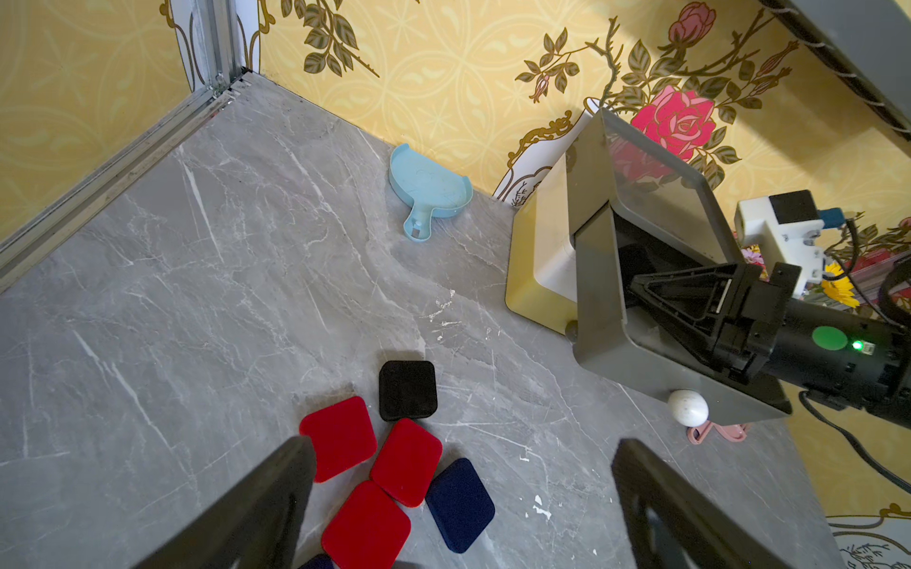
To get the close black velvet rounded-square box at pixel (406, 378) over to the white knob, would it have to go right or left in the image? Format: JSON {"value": "right"}
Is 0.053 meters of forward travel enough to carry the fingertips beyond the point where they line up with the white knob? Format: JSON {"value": false}
